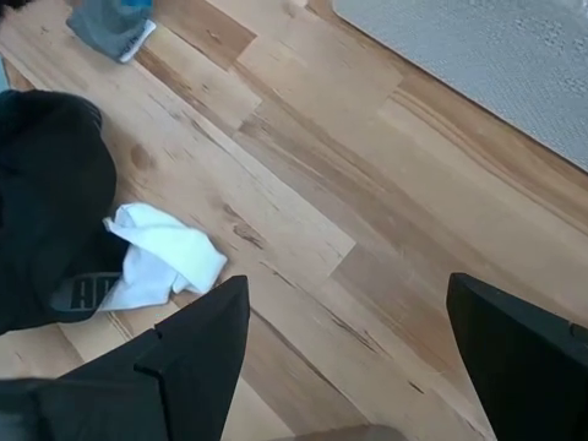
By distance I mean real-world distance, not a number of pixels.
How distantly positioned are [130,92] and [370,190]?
0.841 ft

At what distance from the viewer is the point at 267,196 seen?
329 mm

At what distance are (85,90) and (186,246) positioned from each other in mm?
221

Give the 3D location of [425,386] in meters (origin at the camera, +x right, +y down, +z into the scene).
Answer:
(0.090, 0.113, 0.265)

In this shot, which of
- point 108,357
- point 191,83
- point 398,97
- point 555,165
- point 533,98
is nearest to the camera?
point 108,357

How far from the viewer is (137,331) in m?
0.335

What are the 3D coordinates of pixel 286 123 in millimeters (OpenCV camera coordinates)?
(-6, -83, 339)

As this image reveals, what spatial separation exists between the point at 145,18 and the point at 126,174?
0.515ft

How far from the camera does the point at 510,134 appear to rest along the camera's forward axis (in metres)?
0.284

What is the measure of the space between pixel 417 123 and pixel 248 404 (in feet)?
0.820

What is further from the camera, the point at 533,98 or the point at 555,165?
the point at 555,165

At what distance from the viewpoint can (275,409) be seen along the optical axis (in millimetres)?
290

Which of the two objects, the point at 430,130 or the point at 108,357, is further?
the point at 430,130

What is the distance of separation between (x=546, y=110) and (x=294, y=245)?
194mm

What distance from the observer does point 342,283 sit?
296 millimetres

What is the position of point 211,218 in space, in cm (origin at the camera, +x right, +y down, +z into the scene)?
(-6.9, -0.2, 33.9)

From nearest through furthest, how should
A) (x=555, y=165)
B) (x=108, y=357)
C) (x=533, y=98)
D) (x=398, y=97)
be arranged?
(x=108, y=357) → (x=533, y=98) → (x=555, y=165) → (x=398, y=97)

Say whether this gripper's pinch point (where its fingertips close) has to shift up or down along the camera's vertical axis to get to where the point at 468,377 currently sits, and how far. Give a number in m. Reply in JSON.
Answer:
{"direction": "down", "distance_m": 0.087}

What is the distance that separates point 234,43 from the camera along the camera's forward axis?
0.373 meters

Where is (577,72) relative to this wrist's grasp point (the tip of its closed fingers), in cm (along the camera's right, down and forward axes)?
(12.2, -9.1, 7.7)

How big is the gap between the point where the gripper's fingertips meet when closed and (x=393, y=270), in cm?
18.8

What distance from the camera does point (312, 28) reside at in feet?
1.154

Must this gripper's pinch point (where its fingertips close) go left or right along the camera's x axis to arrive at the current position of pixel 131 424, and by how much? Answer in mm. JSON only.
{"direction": "left", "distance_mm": 38}

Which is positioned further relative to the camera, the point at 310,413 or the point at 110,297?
the point at 110,297

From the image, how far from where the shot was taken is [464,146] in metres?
0.292

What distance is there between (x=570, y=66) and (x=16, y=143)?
0.432m

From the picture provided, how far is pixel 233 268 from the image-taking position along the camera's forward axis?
32.3 centimetres
